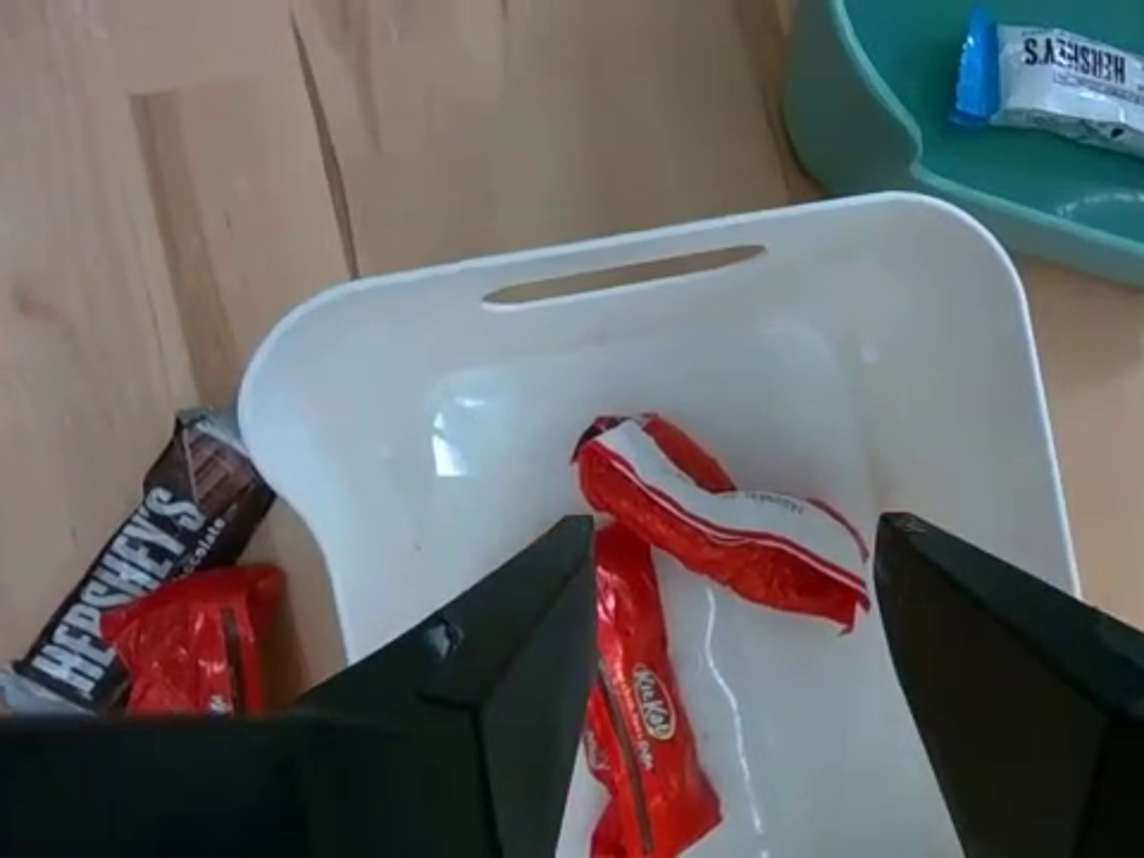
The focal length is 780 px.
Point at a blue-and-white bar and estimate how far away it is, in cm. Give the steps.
Position in the image: (1095, 94)
Endpoints: (1092, 147), (1115, 47)
Size in the image = √((1115 - 1092)² + (147 - 47)²) = 103 px
True size ≈ 2.6 cm
Depth = focal length · true size / size in the image = 780 · 2.6 / 103 = 19.7 cm
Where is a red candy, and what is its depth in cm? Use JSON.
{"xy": [191, 649], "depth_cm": 17.6}
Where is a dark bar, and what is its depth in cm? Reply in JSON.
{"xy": [144, 573], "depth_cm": 18.4}
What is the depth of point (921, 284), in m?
0.160
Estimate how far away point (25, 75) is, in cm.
19.2
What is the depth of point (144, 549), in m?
0.185
